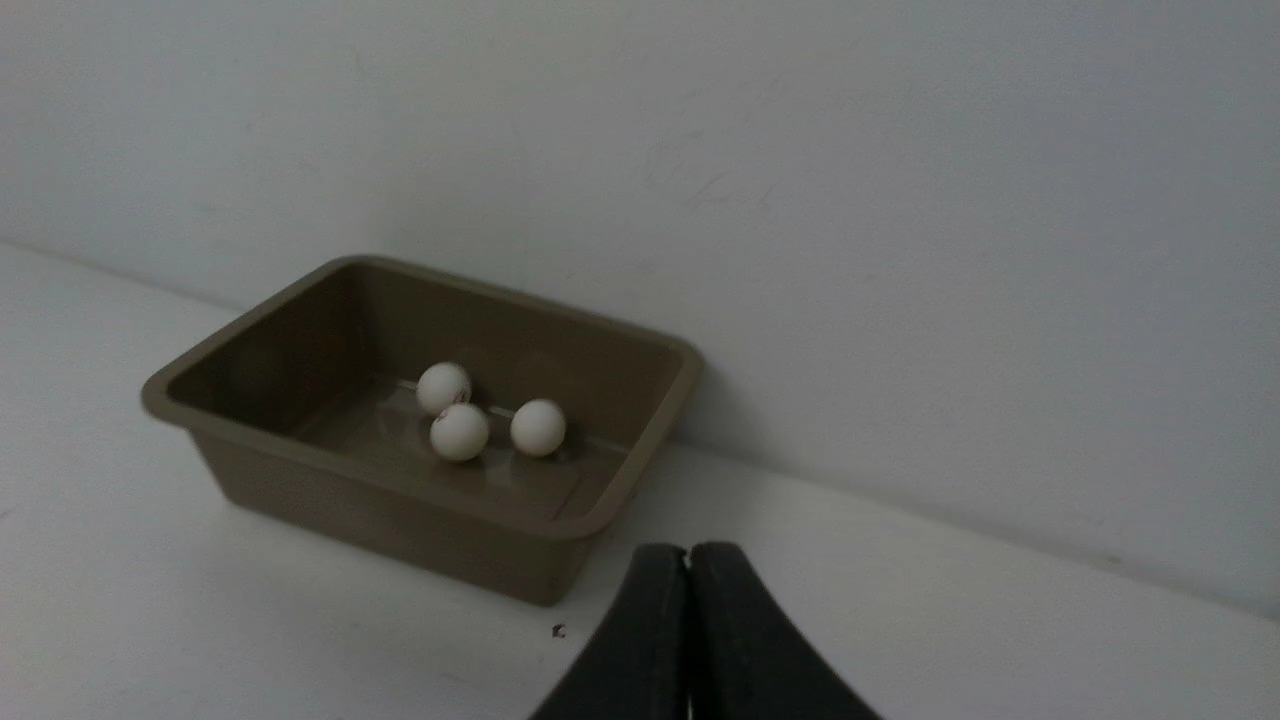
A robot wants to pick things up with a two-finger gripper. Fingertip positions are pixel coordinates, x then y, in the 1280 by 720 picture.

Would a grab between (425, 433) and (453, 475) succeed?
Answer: Yes

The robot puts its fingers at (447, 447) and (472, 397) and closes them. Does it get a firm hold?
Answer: No

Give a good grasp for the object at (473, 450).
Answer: [[419, 444], [497, 459]]

